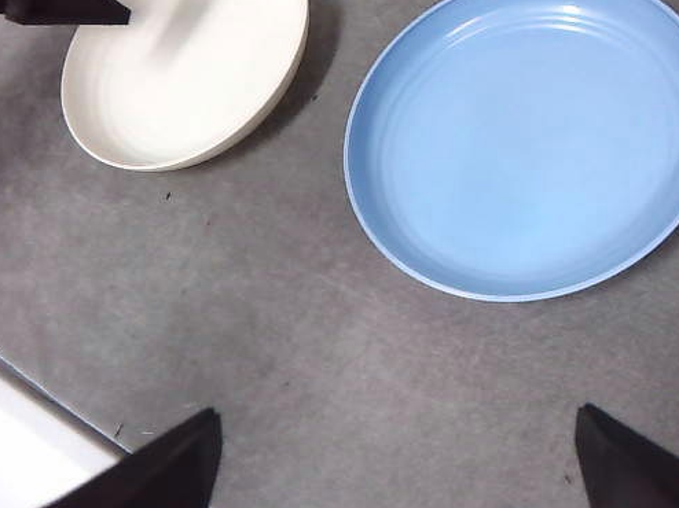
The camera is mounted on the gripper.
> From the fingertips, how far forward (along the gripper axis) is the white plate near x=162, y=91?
about 0.369 metres
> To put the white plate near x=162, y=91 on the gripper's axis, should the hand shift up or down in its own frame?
up
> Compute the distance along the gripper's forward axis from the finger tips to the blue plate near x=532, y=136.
about 0.255 metres
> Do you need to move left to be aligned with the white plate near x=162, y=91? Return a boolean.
true
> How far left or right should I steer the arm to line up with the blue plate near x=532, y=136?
right 0.076 metres
